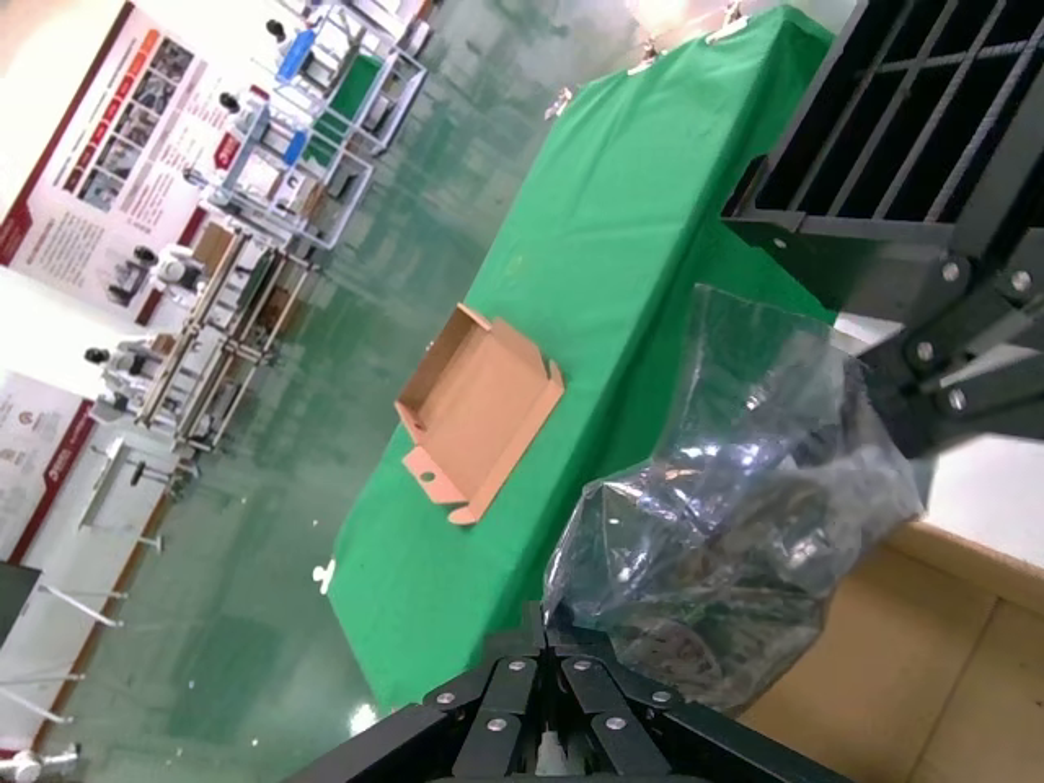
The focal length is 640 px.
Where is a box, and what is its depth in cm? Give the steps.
Pixel: (483, 390)
Edge pixels: (421, 484), (520, 334)
Size in pixels = √((520 − 421)² + (484 − 334)²) = 180 px
Real size ≈ 29.7 cm
Distance = focal length × real size / size in pixels = 640 × 29.7 / 180 = 105.6 cm
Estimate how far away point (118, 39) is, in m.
6.912
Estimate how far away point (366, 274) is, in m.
5.649
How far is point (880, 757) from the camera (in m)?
0.421
